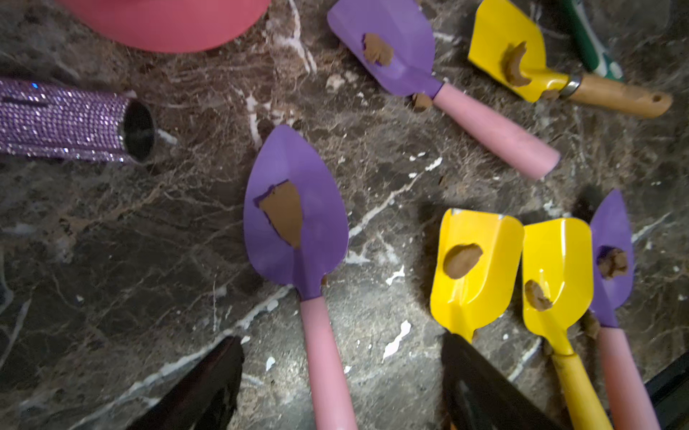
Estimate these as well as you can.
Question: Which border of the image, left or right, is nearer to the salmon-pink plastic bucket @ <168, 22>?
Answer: Left.

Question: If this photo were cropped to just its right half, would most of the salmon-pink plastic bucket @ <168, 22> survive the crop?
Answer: No.

